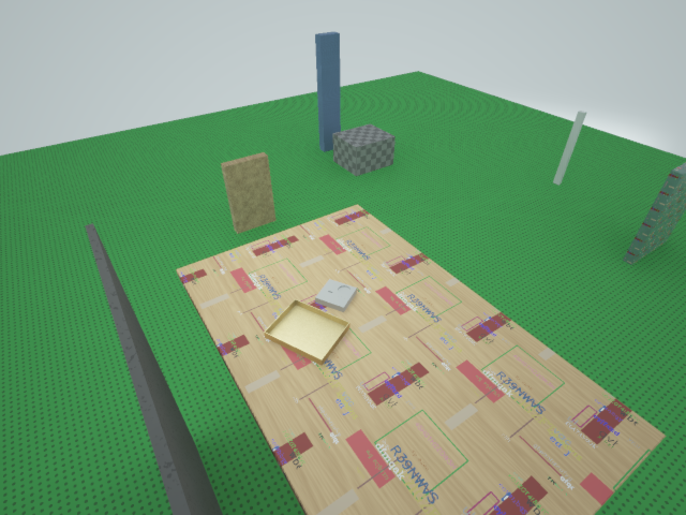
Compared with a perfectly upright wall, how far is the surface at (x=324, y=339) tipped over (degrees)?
around 90°

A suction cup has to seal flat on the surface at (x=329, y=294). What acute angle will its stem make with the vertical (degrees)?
around 0°

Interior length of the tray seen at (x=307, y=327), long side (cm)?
around 17cm

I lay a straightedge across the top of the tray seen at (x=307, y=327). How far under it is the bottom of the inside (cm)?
around 2cm

